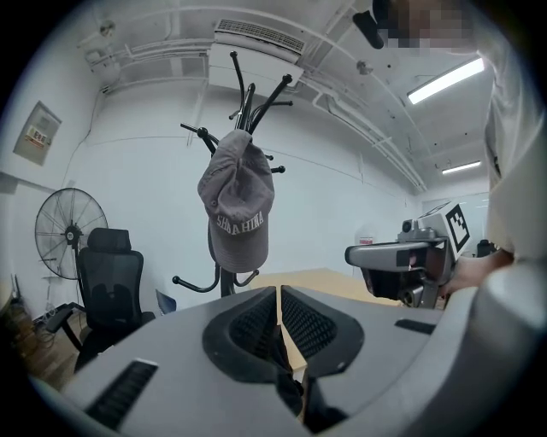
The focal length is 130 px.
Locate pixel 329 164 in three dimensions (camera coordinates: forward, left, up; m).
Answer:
(1.754, -0.810, 0.836)

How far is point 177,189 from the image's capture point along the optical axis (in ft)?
3.480

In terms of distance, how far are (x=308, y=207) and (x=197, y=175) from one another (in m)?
1.307

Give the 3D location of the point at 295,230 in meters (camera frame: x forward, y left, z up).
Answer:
(1.477, -0.233, -0.126)

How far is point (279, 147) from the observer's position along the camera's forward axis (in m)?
1.475

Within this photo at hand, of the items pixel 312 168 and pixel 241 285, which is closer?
pixel 241 285

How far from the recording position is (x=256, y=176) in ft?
0.801

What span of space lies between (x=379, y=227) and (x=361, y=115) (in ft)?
6.534

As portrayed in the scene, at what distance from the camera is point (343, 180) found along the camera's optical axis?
1838mm

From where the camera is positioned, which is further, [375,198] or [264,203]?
[375,198]

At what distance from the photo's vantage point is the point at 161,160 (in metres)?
1.002

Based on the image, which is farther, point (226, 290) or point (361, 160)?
point (361, 160)

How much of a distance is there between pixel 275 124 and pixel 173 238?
179.5cm

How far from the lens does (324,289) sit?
0.930 meters

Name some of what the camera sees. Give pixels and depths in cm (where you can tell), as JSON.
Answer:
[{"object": "grey fabric cap", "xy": [238, 201], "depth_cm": 20.2}, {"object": "black metal coat rack", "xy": [248, 94]}]

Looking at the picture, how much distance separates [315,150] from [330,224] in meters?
1.080

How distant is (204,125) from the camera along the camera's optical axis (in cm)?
117.3

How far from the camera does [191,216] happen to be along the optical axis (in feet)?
3.617
